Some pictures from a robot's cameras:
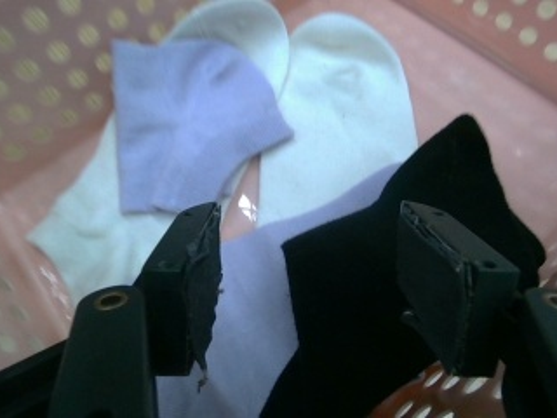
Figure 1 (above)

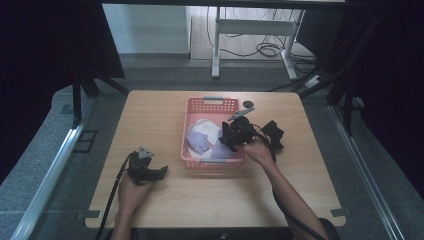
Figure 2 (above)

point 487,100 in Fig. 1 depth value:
205 mm
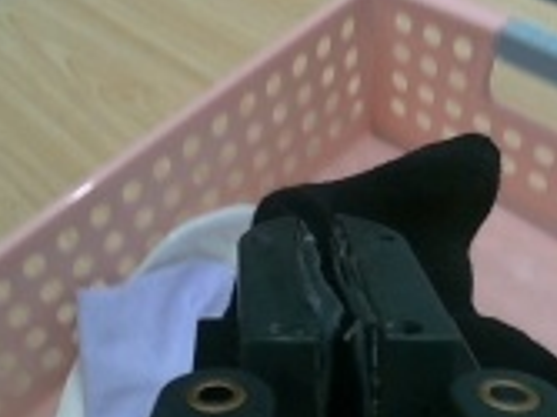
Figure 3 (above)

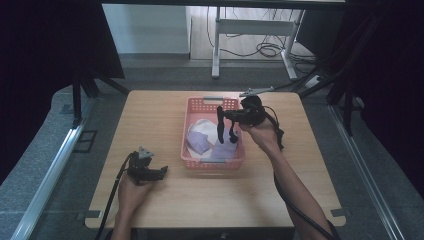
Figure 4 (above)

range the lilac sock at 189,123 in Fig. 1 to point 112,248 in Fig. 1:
69 mm
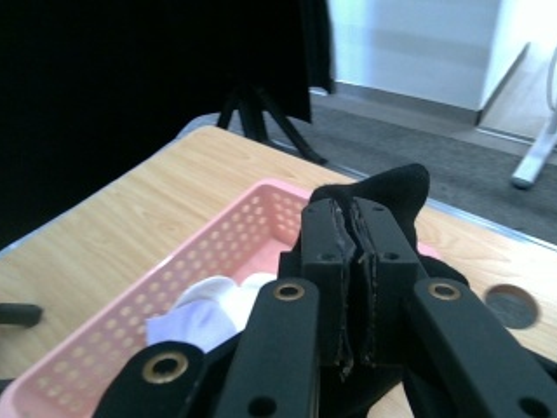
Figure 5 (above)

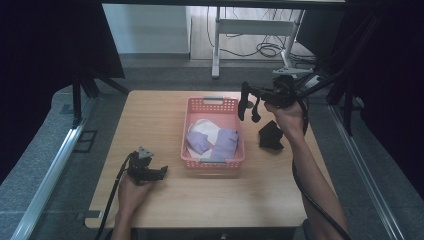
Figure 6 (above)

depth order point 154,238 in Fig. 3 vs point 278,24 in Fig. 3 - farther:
point 278,24 in Fig. 3
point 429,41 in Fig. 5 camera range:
1468 mm
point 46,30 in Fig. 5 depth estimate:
1053 mm
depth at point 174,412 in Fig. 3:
68 mm
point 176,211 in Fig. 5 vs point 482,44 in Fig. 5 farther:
point 482,44 in Fig. 5
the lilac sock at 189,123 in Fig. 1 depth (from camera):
185 mm
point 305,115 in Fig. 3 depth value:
323 mm
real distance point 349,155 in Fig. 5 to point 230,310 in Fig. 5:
1279 mm
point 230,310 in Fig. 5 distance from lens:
388 mm
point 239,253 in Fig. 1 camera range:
168 mm
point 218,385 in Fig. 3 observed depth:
72 mm
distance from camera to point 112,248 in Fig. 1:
173 mm
